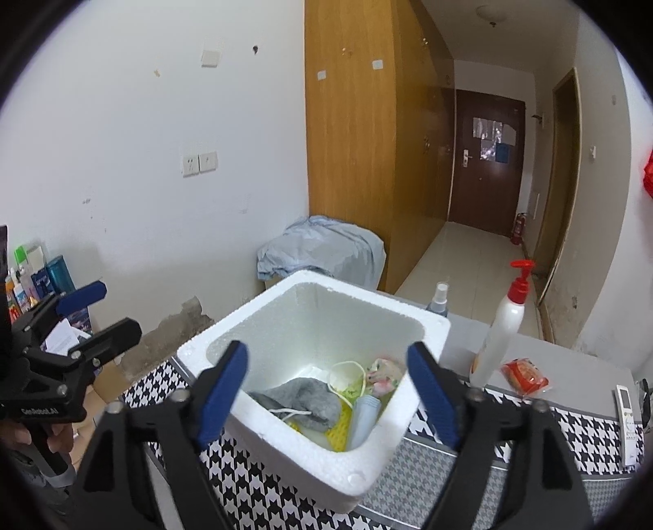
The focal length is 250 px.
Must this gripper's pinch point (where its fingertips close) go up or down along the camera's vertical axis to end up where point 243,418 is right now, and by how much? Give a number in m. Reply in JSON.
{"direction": "down", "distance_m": 0.052}

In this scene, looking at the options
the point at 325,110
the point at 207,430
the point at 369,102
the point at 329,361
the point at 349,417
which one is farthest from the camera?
the point at 325,110

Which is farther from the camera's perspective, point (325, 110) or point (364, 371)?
point (325, 110)

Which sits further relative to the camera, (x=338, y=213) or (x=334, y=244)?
(x=338, y=213)

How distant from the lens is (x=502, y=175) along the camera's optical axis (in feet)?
8.742

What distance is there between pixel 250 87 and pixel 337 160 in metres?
0.675

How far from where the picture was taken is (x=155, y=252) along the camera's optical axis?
88.3 cm

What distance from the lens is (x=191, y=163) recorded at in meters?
0.895

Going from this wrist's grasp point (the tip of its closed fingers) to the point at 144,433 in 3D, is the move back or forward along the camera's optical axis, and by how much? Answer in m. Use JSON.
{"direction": "back", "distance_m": 0.075}

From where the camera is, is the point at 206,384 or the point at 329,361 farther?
the point at 329,361

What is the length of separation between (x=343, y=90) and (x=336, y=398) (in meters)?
1.498

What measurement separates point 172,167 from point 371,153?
3.325 feet

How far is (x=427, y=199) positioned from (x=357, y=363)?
2112 millimetres

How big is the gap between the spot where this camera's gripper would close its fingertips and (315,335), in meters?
0.184

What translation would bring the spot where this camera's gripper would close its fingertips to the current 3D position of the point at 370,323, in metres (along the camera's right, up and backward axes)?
(0.044, -0.011, -0.122)

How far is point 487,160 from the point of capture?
2702mm

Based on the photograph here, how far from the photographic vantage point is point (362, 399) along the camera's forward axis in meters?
0.238

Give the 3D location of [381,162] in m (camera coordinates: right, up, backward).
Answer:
(0.299, 0.630, -1.241)

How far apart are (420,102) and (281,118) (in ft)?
3.193

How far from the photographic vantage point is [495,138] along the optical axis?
2475 millimetres

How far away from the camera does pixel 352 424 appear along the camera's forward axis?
223 mm

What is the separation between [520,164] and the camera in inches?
94.84

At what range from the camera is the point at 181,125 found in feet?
2.567

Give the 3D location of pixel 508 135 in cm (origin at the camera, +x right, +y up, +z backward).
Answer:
(249.3, 194.8, -233.9)

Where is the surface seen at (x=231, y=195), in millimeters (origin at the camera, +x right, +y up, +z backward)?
(-473, 409, -1132)

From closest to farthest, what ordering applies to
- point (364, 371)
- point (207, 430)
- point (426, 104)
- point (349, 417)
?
point (207, 430), point (349, 417), point (364, 371), point (426, 104)

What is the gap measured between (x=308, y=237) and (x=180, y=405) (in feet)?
4.606
